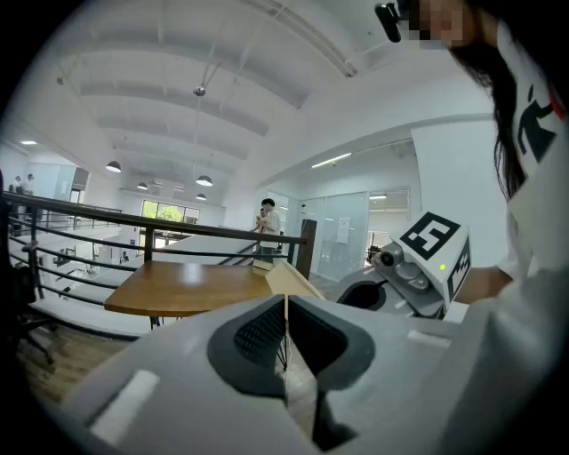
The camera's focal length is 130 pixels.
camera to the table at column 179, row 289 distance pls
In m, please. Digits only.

0.48

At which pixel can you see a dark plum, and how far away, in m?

Not in this picture

